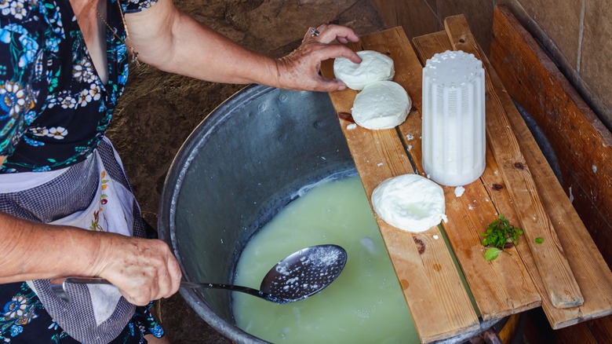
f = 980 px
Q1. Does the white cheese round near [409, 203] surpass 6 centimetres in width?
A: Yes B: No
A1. A: Yes

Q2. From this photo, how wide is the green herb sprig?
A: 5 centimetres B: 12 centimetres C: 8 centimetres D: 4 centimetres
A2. A: 5 centimetres

